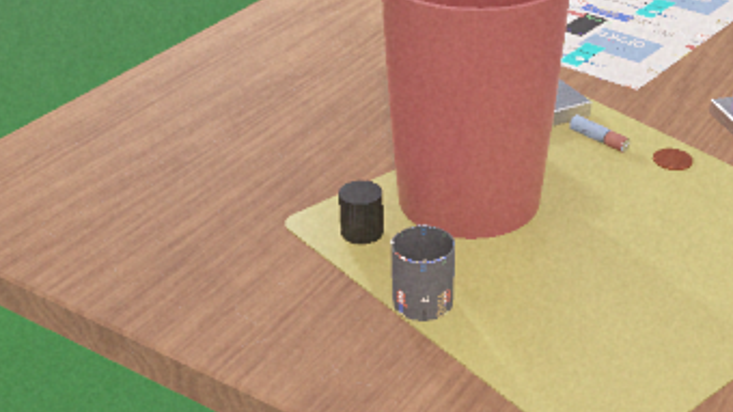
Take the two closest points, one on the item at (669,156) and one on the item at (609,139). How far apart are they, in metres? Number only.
0.016
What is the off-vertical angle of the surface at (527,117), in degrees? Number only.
3
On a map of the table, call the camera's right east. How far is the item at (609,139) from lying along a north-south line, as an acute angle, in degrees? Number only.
40
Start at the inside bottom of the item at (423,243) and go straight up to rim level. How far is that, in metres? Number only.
0.036
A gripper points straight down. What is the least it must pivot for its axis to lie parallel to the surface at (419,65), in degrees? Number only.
2
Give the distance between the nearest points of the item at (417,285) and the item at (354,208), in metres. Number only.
0.045
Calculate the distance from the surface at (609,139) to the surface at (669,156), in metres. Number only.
0.041
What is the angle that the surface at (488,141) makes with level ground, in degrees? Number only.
87
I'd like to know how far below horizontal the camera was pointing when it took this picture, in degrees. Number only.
34
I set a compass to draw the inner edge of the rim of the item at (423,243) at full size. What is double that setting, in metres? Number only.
0.031
